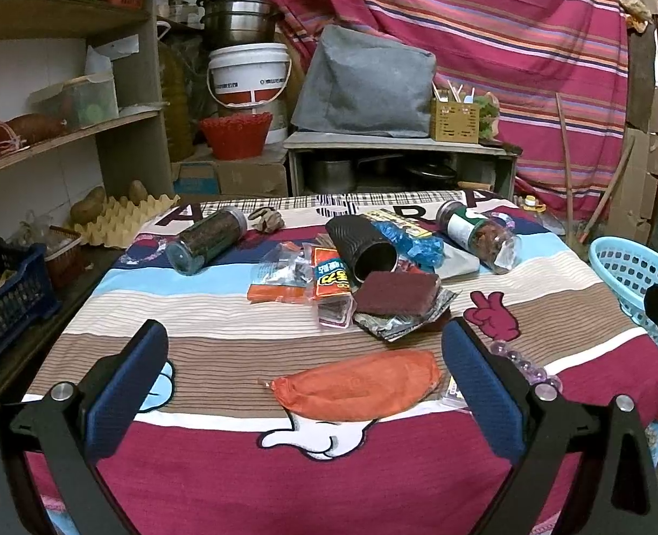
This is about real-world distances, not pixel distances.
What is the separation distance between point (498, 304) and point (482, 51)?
1240mm

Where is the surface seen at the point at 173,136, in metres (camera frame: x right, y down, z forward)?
(-0.492, -0.409, 0.917)

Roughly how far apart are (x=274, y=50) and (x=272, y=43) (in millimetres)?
27

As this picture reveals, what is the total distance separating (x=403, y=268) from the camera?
426mm

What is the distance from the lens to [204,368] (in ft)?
0.955

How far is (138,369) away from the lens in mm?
83

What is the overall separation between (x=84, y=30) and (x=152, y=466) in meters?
0.995

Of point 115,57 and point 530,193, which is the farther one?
point 530,193

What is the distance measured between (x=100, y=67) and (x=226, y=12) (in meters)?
0.490

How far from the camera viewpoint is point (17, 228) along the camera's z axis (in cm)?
53.0

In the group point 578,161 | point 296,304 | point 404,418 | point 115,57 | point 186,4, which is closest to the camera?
point 404,418

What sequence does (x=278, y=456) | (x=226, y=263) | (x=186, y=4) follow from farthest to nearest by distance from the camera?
(x=186, y=4) → (x=226, y=263) → (x=278, y=456)

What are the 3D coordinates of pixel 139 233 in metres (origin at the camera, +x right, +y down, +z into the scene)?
(-0.341, -0.056, 0.531)

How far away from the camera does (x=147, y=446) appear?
0.689 feet

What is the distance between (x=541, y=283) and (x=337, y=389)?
30.6cm

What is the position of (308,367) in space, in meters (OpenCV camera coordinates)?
(-0.017, 0.093, 0.298)

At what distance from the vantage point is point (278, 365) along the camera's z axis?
0.985 ft

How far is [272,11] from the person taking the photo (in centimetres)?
92.5

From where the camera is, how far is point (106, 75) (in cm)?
54.1

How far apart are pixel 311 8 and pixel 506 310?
1.301 metres

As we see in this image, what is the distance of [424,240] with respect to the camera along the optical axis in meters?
0.427

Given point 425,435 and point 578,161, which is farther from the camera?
point 578,161
